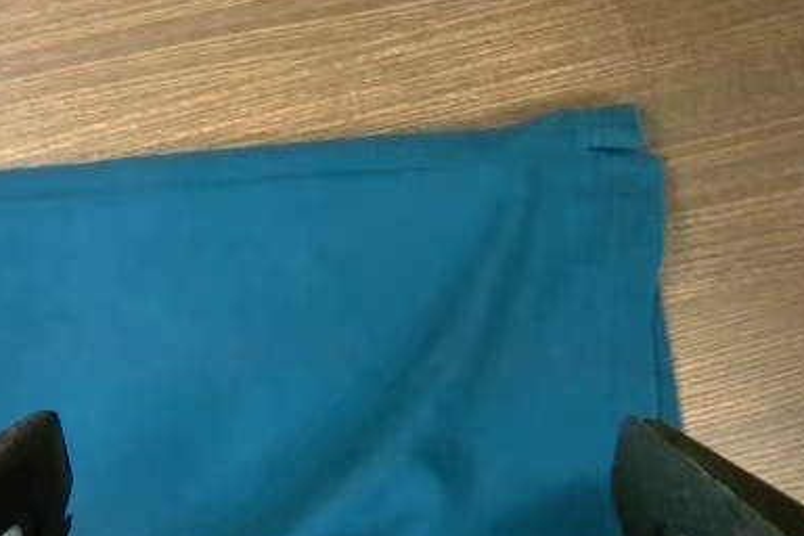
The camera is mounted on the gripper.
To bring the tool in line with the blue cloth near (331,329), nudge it left.
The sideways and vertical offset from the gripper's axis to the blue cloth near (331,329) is 0.011m to the left and 0.097m down.
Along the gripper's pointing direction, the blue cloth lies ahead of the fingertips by 0.165m.
